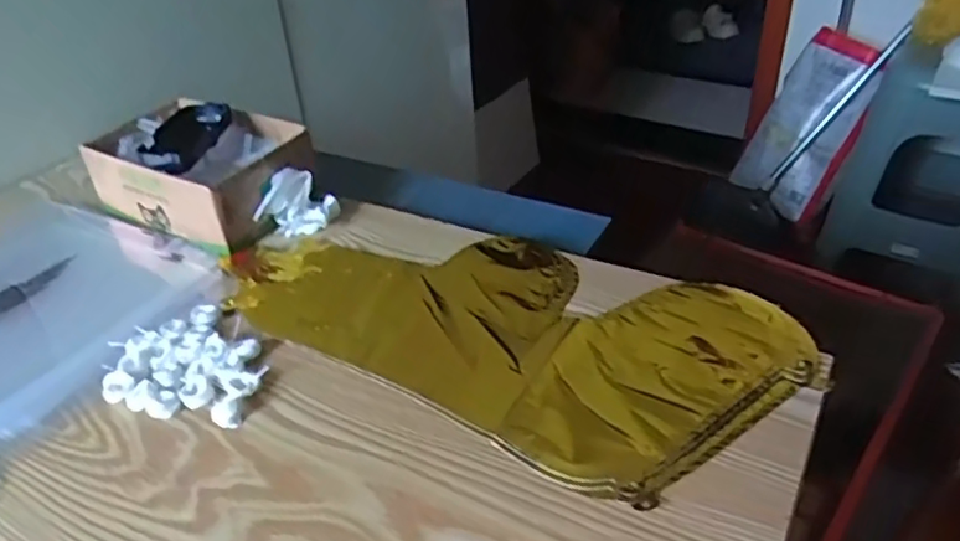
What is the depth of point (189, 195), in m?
0.656
